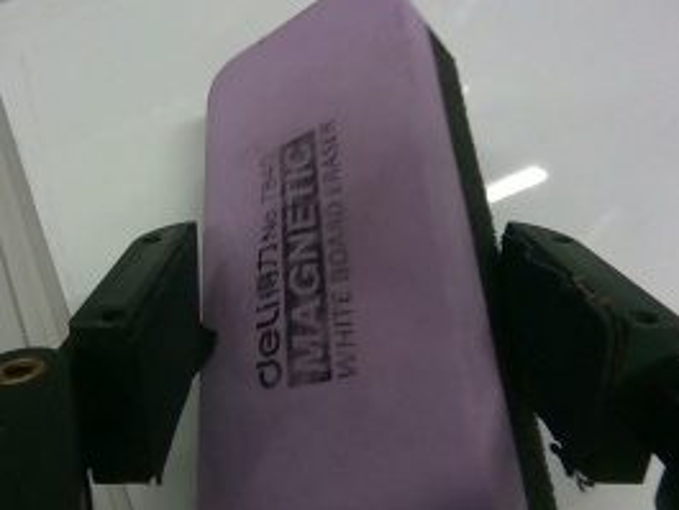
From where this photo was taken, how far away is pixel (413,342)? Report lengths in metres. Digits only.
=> 0.080
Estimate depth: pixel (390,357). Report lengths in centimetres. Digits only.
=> 8.0
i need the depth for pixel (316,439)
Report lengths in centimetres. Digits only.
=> 8.2
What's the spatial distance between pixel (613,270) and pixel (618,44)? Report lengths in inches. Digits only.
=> 4.6
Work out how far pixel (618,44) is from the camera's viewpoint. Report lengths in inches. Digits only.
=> 6.6
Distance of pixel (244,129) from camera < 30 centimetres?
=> yes
